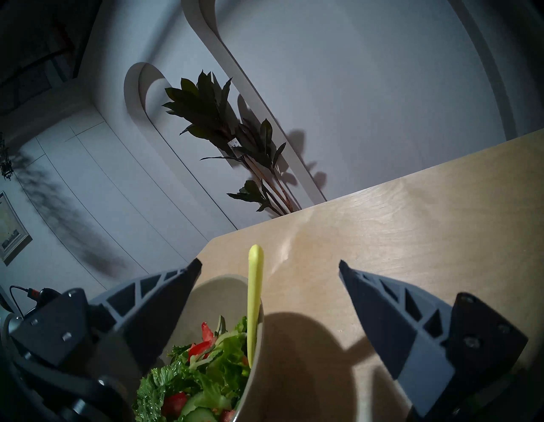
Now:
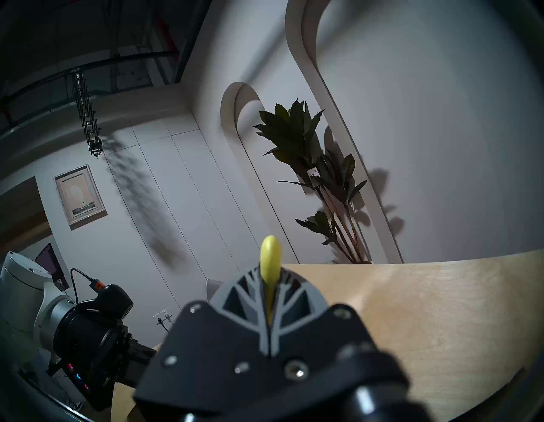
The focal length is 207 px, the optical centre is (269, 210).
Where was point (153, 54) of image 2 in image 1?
[50, 56]
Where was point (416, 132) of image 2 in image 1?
[323, 90]
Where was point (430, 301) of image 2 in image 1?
[344, 226]
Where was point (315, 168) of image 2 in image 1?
[235, 139]
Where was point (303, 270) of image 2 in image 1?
[239, 235]
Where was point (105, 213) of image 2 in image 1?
[29, 238]
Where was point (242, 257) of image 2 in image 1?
[184, 246]
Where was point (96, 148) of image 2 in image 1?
[7, 170]
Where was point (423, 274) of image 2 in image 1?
[336, 207]
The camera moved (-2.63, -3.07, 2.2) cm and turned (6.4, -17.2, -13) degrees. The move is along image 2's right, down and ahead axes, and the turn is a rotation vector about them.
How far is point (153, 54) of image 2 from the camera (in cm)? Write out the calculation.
Same point in image 1: (50, 56)
Lens distortion: too large to triangulate
Depth by eye ≈ 190.2 cm
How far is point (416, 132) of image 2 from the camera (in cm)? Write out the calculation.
Same point in image 1: (323, 90)
Lens distortion: too large to triangulate
Depth by eye ≈ 115.0 cm
